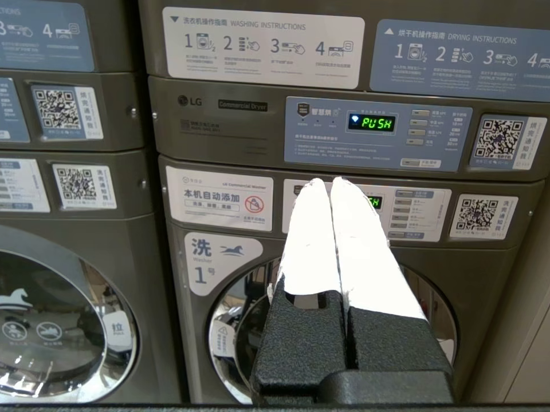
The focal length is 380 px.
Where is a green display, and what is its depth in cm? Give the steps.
Position in the image: (371, 123)
Opposite edges: (348, 121), (394, 124)
Size in pixels = sqrt((394 - 348)**2 + (124 - 121)**2) = 46 px
Actual size ~ 6.9 cm
Distance = focal length * actual size / size in pixels = 380 * 6.9 / 46 = 57.0 cm
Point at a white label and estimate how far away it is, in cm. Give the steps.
Position in the image: (263, 51)
Opposite edges: (164, 42), (361, 53)
Size in pixels = sqrt((361 - 164)**2 + (53 - 42)**2) = 197 px
Actual size ~ 28.3 cm
Distance = focal length * actual size / size in pixels = 380 * 28.3 / 197 = 54.6 cm
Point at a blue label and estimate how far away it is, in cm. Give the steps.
Position in the image: (475, 60)
Opposite edges: (472, 97), (477, 25)
Size in pixels = sqrt((477 - 472)**2 + (97 - 25)**2) = 72 px
Actual size ~ 9.6 cm
Distance = focal length * actual size / size in pixels = 380 * 9.6 / 72 = 50.7 cm
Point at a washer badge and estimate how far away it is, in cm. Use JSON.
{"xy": [220, 260], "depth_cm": 71.2}
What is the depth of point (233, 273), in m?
0.724
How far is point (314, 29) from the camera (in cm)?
51.2
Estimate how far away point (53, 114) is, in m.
0.607
